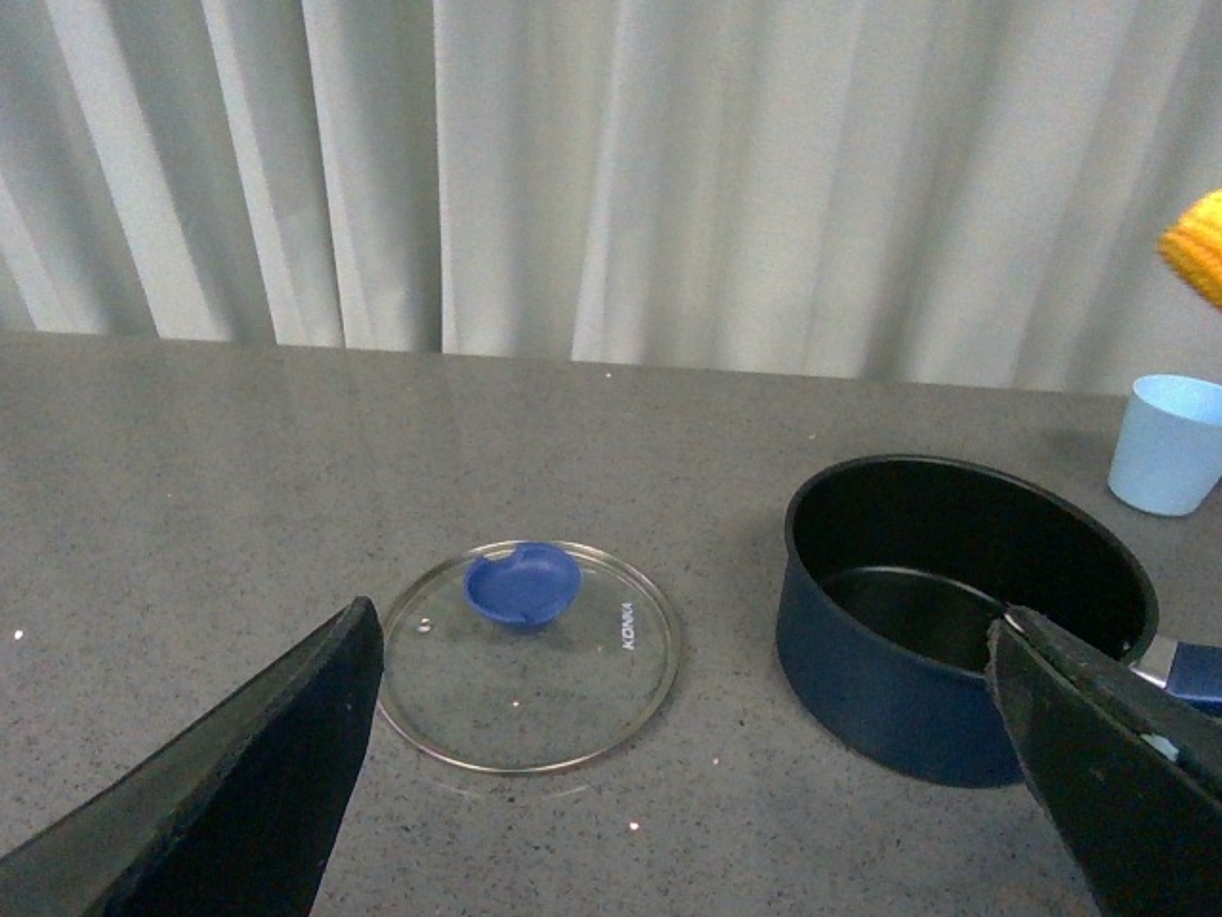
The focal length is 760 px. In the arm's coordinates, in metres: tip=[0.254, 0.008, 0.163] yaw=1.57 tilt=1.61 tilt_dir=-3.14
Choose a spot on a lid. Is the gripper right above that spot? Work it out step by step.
Lid: pixel (531, 654)
Spot straight below the gripper: below the image
Error right in the image ≈ -0.046 m
Error up in the image ≈ 0.242 m
Image right, in the arm's axes = (cos(yaw), sin(yaw)) = (cos(1.57), sin(1.57)) = (0.001, 1.000)
Image up, in the arm's axes = (-sin(yaw), cos(yaw)) = (-1.000, 0.001)
Move = error right × image right + error up × image up = -0.046 × (0.001, 1.000) + 0.242 × (-1.000, 0.001) = (-0.242, -0.046) m
New position = tip + move = (0.254, 0.008) + (-0.242, -0.046) = (0.012, -0.038) m
Distance to move = √((-0.242)² + (-0.046)²) = 0.246 m
Lined up (within 0.02 m)? 0.246 ≥ 0.02, so no
